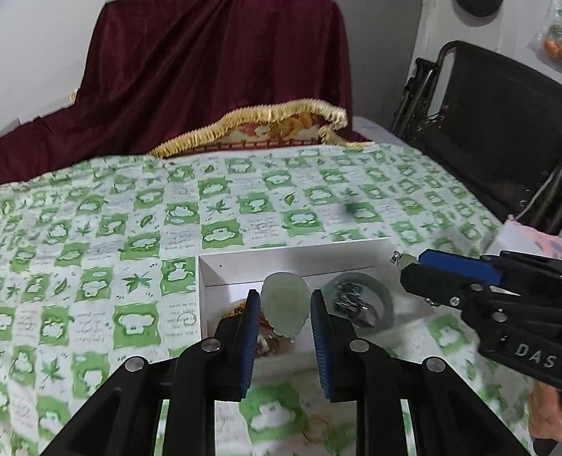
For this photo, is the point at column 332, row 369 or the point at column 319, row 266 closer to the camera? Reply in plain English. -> The closer one is the point at column 332, row 369.
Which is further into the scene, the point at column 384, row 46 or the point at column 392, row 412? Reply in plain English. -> Probably the point at column 384, row 46.
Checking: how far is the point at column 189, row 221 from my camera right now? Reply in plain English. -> About 28.9 centimetres from the camera.
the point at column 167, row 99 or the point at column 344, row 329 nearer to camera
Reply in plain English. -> The point at column 344, row 329 is closest.
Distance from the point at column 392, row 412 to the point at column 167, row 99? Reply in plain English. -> Roughly 42.8 centimetres.
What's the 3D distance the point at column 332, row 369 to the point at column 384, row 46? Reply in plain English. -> Estimated: 93.5 centimetres.
